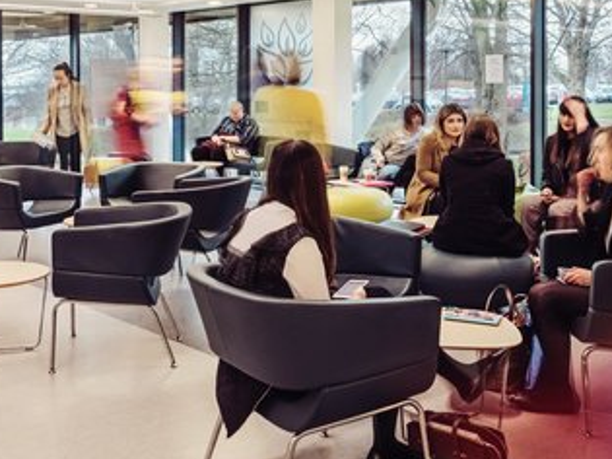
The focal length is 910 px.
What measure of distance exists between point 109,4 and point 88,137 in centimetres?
265

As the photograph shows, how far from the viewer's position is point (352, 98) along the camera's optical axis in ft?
39.6

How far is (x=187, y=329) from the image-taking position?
5.75 meters

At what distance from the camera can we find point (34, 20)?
46.9 ft

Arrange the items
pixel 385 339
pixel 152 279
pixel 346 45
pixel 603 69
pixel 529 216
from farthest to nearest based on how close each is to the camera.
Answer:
1. pixel 346 45
2. pixel 603 69
3. pixel 529 216
4. pixel 152 279
5. pixel 385 339

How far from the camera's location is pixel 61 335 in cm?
554

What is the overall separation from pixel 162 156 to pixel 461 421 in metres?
12.6

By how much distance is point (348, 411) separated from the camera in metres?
3.22

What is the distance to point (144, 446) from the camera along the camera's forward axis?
12.7 feet

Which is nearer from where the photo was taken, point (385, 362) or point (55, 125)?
point (385, 362)

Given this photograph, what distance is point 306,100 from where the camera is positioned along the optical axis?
12.2 meters

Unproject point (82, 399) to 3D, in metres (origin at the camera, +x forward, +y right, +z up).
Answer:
(4.43, -1.10, -0.83)

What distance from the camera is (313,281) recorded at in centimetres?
330

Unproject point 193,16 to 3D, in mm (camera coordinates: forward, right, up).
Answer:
(14704, -1868, 3524)

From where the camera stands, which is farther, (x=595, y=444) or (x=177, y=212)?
(x=177, y=212)

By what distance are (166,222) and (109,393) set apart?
103 centimetres

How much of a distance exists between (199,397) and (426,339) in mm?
1526

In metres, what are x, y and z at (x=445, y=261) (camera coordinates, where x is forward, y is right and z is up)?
(4.93, 0.74, -0.16)

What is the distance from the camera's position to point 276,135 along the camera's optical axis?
12950 millimetres

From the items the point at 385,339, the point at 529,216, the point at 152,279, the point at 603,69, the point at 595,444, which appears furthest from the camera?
the point at 603,69

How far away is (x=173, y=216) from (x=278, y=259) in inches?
79.5

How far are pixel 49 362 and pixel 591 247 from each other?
9.78ft
